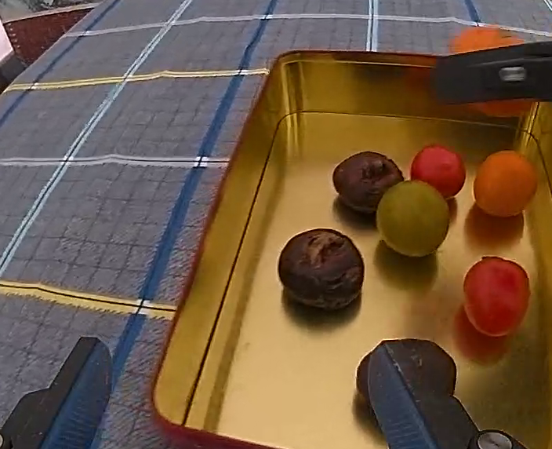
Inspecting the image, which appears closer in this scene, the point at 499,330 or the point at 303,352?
the point at 499,330

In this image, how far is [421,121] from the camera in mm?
308

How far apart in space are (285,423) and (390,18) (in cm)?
37.7

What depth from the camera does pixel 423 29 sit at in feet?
1.318

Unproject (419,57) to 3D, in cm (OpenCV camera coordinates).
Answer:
(8.9, -10.1, 27.5)

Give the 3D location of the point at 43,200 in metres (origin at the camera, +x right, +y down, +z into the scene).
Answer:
(-0.154, -0.016, 0.295)

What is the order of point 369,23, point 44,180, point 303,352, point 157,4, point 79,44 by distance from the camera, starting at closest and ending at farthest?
point 303,352
point 44,180
point 369,23
point 79,44
point 157,4

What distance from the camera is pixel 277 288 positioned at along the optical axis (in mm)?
234

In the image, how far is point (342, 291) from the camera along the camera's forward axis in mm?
209

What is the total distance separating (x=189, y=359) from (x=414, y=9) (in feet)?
1.319

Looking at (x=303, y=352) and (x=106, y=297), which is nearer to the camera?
(x=303, y=352)

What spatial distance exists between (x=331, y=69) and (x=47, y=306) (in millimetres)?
220

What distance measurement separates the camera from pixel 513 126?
0.292m

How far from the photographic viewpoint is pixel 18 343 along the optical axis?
0.222 m

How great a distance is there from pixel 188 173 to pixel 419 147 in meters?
0.146

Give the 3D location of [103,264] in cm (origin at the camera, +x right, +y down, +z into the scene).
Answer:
(-9.5, 2.3, 25.4)

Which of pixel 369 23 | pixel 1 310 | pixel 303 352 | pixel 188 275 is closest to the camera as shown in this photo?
pixel 188 275

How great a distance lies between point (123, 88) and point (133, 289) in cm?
20.9

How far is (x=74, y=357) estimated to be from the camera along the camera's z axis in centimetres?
9.8

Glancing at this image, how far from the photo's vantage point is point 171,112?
346 mm

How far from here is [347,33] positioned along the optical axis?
40.5 centimetres

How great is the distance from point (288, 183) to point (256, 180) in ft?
0.068
